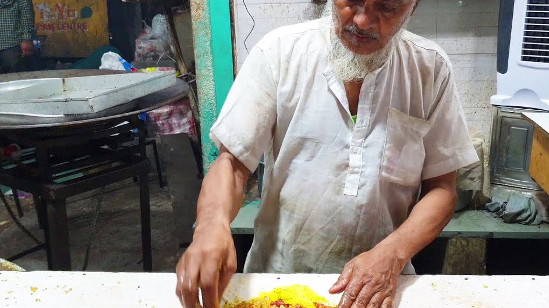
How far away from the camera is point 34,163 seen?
313cm

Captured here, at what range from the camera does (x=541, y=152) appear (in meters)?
2.66

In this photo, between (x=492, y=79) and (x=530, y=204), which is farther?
(x=492, y=79)

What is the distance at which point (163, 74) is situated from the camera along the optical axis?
10.5 ft

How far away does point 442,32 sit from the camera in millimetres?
4065

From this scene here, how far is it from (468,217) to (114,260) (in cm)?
286

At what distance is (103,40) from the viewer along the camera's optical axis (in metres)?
6.19

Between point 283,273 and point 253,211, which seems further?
point 253,211

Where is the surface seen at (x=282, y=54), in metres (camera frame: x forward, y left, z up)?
(1.69, -0.03, 0.34)

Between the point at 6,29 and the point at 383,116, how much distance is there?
5.51 meters

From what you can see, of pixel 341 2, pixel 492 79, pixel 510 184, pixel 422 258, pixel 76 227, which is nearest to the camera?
pixel 341 2

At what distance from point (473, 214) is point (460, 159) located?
6.09 feet

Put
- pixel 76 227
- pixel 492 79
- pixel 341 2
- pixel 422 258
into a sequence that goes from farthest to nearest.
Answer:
pixel 76 227 > pixel 492 79 > pixel 422 258 > pixel 341 2

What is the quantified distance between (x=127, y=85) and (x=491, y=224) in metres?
2.46

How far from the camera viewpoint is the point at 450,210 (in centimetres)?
174

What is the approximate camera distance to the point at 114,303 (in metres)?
1.44

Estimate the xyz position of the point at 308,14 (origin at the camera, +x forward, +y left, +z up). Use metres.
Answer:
(4.14, -0.29, 1.17)

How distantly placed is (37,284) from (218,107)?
2.83 meters

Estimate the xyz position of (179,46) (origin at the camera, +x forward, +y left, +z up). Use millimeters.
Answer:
(5121, 968, 1094)

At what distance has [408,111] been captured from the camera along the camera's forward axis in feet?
5.63

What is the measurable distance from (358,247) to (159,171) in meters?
4.25

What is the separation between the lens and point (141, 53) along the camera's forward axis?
18.7 ft

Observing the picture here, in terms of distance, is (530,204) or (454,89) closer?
(454,89)
